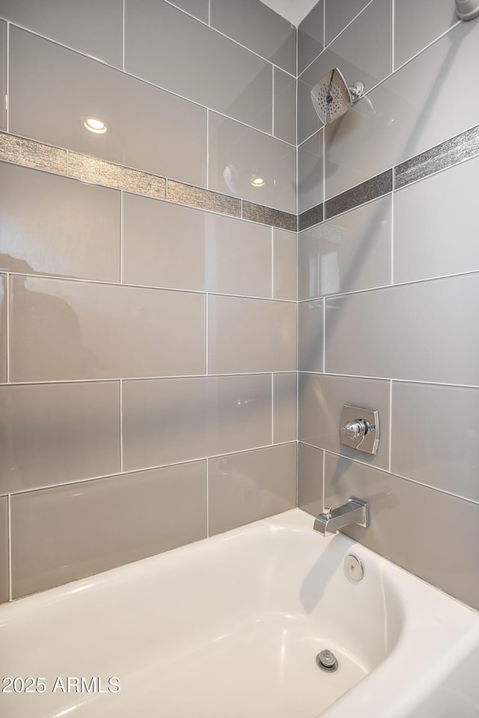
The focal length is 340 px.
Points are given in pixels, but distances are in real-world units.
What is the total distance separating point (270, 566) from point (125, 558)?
1.70 ft

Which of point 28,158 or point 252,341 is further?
point 252,341

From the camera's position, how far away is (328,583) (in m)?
1.17

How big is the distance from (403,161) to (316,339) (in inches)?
24.7

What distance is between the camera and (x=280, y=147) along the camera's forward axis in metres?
1.36

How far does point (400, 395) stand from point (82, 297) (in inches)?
38.4

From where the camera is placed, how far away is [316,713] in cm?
91

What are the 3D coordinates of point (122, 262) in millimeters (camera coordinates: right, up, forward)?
(-353, 290, 1032)

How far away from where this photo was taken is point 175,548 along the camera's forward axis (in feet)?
3.76

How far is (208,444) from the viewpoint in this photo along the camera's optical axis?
1206 millimetres

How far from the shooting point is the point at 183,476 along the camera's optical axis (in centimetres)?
116

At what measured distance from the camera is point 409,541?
1010mm

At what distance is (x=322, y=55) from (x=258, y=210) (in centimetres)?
62

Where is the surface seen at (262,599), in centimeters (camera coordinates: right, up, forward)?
(8, -86, 122)

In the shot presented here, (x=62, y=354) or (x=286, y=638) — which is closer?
(x=62, y=354)

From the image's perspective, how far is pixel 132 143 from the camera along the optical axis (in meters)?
1.04

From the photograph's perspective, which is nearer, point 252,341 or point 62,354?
point 62,354

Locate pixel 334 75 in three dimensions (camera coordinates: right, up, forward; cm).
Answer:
(29, 86, 104)

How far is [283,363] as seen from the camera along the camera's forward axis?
1381 mm

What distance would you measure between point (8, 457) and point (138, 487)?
0.37 m

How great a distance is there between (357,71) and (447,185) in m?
0.58
